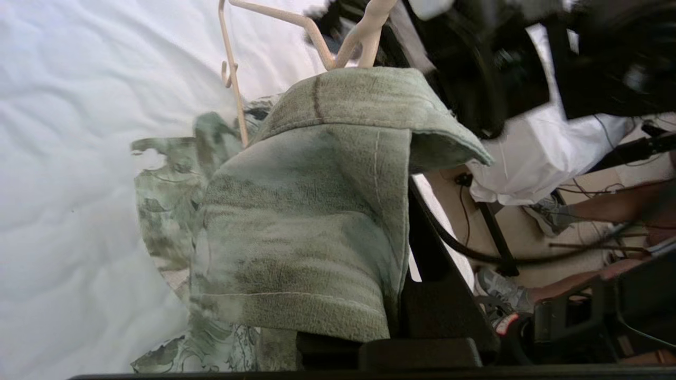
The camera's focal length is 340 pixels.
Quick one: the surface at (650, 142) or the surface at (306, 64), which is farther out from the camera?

surface at (650, 142)

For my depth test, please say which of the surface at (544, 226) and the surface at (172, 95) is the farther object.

surface at (544, 226)

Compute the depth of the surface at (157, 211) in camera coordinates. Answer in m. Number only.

0.383

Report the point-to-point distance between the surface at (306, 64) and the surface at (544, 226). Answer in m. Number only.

1.629

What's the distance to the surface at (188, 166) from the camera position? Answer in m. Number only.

0.409

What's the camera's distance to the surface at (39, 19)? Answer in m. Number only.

0.373

